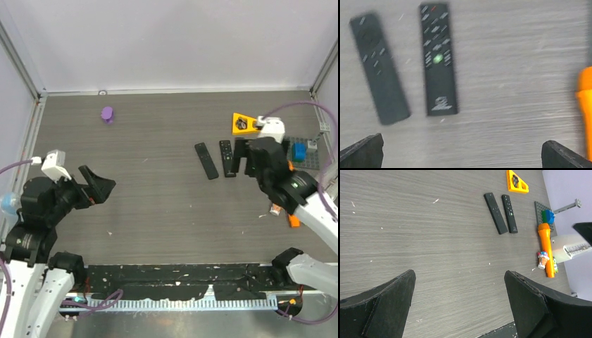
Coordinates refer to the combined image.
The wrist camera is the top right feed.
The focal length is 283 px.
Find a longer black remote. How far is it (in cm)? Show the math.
Pixel: (379, 67)
Edge pixels: (363, 14), (396, 121)
Size in pixels = √((396 − 363)² + (121 − 14)²) = 112 px
Actual size ≈ 15.0 cm
Depth = focal length × actual size / size in pixels = 283 × 15.0 / 112 = 37.9 cm
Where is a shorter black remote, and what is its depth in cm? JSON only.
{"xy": [438, 57], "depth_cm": 35.8}
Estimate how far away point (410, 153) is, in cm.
35.1
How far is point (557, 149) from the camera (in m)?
0.13
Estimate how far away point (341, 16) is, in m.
0.38
